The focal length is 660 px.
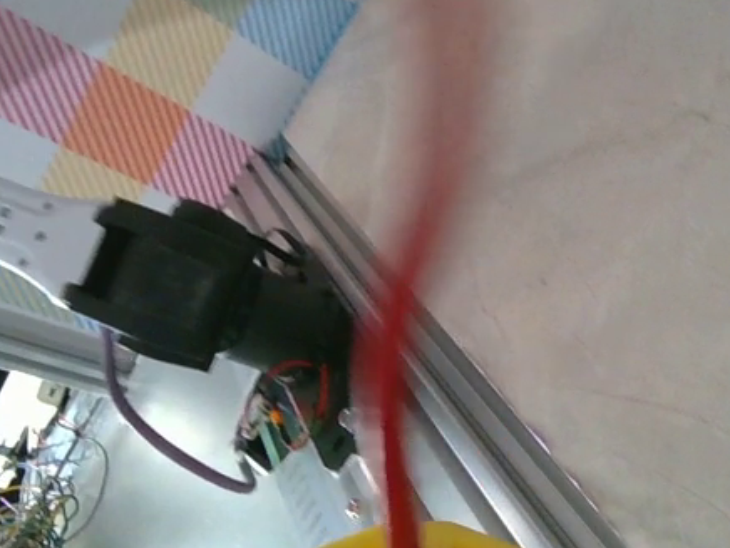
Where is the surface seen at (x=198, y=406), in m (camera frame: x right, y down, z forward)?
(-0.143, 0.115, 0.572)

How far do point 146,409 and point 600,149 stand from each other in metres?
0.523

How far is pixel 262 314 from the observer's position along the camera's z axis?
0.386 metres

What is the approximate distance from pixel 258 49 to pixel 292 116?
7.3 centimetres

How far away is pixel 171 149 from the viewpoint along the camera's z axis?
26.46 inches

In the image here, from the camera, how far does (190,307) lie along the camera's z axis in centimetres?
35.2

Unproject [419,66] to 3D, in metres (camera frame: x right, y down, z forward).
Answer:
(0.040, -0.152, 0.488)

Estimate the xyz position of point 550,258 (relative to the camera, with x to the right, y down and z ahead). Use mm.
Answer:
(88, -7, 311)

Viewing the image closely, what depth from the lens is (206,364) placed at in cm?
37.4

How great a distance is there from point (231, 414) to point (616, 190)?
0.344m

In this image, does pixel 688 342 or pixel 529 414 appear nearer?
pixel 688 342

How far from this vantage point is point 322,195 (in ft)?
1.757

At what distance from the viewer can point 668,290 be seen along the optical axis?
25.3 centimetres

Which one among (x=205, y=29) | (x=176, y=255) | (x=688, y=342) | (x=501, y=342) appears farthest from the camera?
(x=205, y=29)

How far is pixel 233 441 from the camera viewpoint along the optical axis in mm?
485

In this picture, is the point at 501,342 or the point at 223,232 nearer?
the point at 501,342

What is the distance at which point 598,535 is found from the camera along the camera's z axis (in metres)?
0.236

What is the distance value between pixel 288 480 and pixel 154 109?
1.318ft

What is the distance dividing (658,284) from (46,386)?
839mm

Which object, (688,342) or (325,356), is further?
(325,356)

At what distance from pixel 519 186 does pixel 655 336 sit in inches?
4.89

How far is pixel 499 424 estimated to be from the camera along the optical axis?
0.970 feet

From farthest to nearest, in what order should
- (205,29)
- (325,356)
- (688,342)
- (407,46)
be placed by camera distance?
(205,29), (407,46), (325,356), (688,342)
